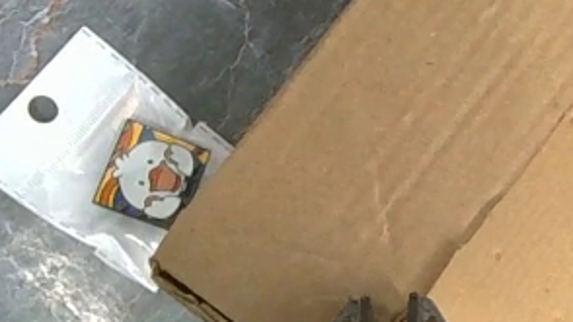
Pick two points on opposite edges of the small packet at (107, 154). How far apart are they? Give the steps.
Actual size: about 5.0 cm
Opposite edges: (56, 226), (155, 88)
Size in pixels = sqrt((155 - 56)^2 + (226 - 88)^2) = 170 px
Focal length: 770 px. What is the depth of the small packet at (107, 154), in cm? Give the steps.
Distance from the camera = focal length * actual size / size in pixels = 770 * 5.0 / 170 = 22.6 cm
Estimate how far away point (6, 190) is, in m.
0.22
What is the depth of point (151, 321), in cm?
23.6
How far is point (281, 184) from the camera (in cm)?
14.8
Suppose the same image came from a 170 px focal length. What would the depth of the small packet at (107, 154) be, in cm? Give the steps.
Distance from the camera = focal length * actual size / size in pixels = 170 * 5.0 / 170 = 5.0 cm
